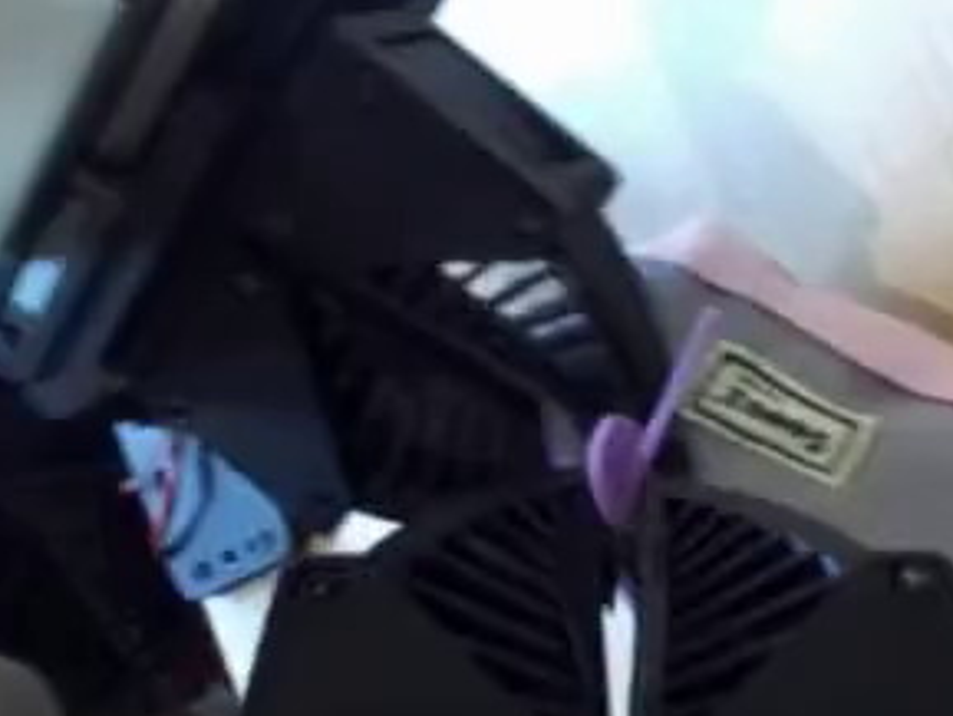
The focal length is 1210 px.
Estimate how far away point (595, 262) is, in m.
0.21
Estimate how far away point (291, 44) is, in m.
0.18
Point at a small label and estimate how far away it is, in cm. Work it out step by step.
Position in the image: (802, 447)
Edge pixels: (762, 454), (797, 383)
Size in the image = √((797 - 762)² + (454 - 383)²) = 79 px
Physical size ≈ 1.7 cm
Depth = focal length × physical size / size in the image = 1210 × 1.7 / 79 = 26.0 cm
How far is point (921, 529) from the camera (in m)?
0.24
